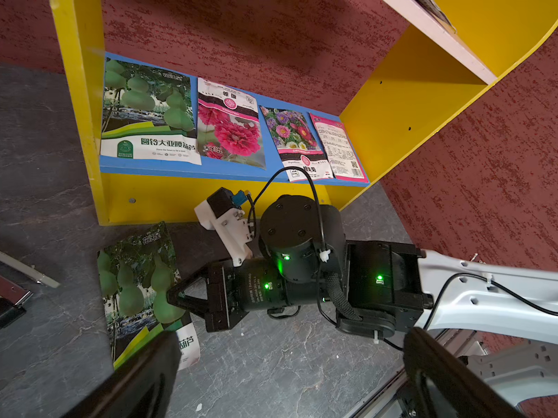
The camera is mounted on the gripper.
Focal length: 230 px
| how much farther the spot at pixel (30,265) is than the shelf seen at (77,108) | 4.2 in |
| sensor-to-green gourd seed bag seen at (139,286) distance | 13.9 in |
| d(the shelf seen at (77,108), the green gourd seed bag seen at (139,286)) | 9.2 in |
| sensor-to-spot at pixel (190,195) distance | 18.2 in |
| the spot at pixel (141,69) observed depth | 14.6 in |
